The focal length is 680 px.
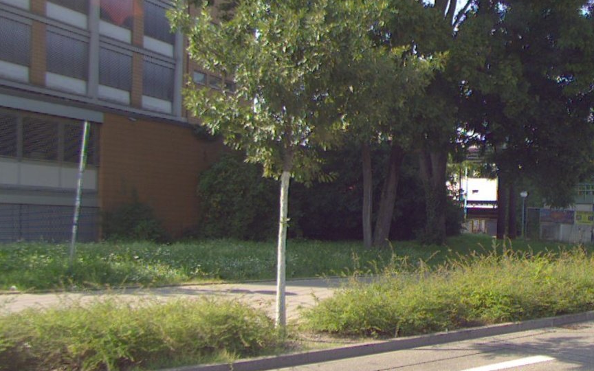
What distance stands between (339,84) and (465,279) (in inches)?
164

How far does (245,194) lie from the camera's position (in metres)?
28.2

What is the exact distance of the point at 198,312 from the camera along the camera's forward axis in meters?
8.00

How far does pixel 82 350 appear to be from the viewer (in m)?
7.47

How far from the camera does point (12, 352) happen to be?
6953 mm

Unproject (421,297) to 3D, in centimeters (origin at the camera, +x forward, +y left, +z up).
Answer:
(971, -180, -157)

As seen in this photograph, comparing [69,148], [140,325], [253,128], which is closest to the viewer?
[140,325]

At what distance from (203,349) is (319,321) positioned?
1.97 metres

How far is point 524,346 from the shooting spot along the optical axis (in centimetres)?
858

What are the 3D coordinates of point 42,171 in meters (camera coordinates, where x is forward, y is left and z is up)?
(24.18, 8.21, 0.39)

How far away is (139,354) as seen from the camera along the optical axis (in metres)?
7.37

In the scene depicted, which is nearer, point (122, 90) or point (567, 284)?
point (567, 284)

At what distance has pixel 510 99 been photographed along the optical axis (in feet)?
61.3

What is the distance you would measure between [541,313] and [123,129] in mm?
18969

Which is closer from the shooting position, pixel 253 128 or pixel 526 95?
pixel 253 128

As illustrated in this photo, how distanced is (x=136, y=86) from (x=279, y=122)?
37.2 m

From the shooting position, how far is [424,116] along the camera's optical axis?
18573 millimetres

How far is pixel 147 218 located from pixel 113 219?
114 cm

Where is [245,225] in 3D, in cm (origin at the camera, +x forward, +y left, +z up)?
(2841, 202, -157)

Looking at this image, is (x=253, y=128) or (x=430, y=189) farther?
(x=430, y=189)

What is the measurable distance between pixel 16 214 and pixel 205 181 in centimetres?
763

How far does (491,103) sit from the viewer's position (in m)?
20.7

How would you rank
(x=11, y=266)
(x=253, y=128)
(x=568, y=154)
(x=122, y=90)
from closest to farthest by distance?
(x=253, y=128) → (x=11, y=266) → (x=568, y=154) → (x=122, y=90)
